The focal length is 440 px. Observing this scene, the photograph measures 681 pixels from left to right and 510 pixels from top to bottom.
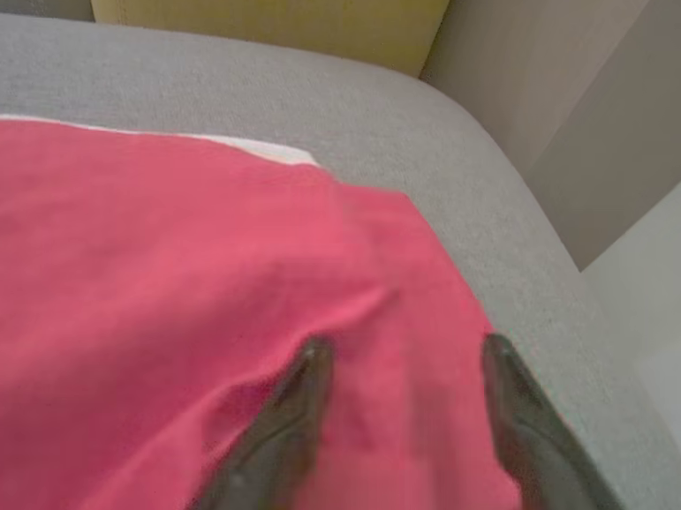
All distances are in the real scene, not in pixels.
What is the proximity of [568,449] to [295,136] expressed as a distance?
23.3 cm

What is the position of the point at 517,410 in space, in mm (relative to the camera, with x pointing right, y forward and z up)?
(34, 77, -30)

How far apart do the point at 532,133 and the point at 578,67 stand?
61mm

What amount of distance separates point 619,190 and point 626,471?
36.5cm

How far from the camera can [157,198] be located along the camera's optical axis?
17.4 centimetres

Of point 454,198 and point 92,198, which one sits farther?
point 454,198

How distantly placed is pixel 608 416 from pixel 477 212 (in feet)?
0.470

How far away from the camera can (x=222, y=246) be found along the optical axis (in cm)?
15.8

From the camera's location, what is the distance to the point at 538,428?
0.236ft

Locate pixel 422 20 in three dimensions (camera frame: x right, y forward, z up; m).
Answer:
(0.079, 0.433, 0.220)

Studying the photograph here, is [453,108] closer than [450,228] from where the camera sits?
No

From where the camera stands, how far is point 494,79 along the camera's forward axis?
410 mm

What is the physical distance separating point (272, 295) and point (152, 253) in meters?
0.043

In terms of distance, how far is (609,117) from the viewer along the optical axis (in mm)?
350

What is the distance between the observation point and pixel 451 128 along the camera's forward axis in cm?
33.9

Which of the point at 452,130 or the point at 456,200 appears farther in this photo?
the point at 452,130

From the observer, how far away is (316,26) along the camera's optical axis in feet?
1.340

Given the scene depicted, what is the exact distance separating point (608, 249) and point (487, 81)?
0.313 metres

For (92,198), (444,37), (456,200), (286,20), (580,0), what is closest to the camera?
(92,198)

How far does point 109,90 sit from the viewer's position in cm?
24.6

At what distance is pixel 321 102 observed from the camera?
0.303 meters

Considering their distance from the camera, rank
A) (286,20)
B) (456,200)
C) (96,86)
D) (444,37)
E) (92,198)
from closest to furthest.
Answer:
(92,198) < (96,86) < (456,200) < (286,20) < (444,37)

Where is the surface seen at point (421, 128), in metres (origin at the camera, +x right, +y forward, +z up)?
(0.059, 0.323, 0.091)
